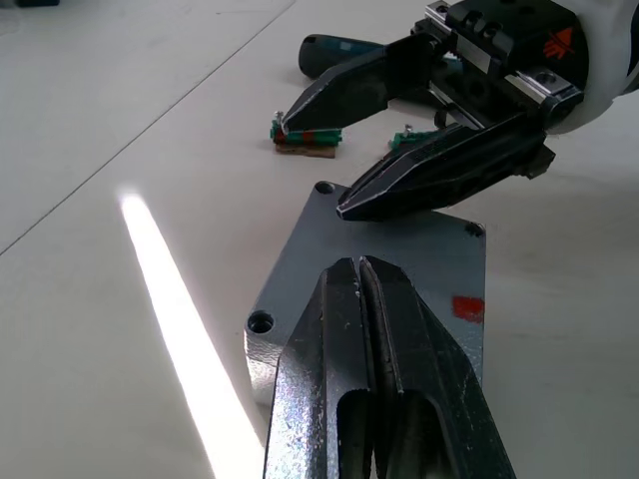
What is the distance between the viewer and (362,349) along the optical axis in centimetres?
6.3

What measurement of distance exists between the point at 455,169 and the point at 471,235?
24 millimetres

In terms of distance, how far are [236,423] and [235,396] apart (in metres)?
0.011

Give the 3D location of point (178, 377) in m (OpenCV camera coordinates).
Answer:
(-0.056, 0.056, 0.157)

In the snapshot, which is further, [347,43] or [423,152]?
[347,43]

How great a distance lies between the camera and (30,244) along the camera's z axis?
19.7 centimetres

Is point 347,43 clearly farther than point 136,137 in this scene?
Yes

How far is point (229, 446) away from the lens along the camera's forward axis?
0.462ft

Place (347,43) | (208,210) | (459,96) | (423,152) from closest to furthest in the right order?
(423,152) < (459,96) < (208,210) < (347,43)

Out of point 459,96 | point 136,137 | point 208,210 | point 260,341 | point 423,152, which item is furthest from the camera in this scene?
point 136,137

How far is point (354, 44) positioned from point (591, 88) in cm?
22.2

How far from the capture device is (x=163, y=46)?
1.187 feet

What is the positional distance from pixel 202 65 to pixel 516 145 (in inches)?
11.57

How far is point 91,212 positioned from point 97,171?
0.037 m

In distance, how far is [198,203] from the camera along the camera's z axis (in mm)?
228

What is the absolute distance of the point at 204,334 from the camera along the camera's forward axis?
0.172 meters

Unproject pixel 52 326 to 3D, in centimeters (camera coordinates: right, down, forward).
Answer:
(-11.4, 3.8, 16.7)

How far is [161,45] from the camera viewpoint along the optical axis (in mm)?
363

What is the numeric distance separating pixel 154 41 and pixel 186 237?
25.7 cm

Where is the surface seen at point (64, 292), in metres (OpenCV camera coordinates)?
(-0.117, 0.025, 0.179)

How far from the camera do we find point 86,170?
240mm

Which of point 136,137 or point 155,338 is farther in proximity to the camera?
point 136,137

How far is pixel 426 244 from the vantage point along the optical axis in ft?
0.445
